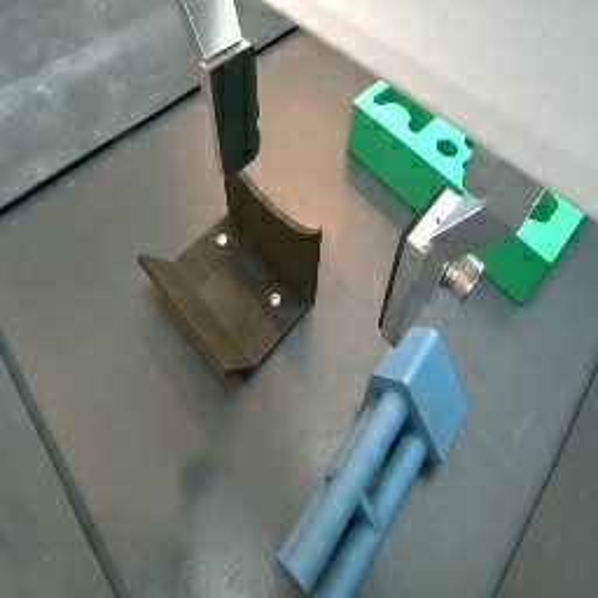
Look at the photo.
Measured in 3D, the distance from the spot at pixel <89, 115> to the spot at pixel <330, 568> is 43.1 centimeters.
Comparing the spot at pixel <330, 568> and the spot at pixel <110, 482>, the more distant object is the spot at pixel <110, 482>.
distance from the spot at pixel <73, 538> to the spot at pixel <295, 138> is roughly 37.1 centimeters
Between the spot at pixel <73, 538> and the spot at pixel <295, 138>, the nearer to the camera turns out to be the spot at pixel <73, 538>.
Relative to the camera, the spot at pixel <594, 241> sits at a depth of 38.3 centimeters.
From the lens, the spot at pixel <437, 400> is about 25.3 centimeters away.
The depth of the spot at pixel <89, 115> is 41.9 centimeters.
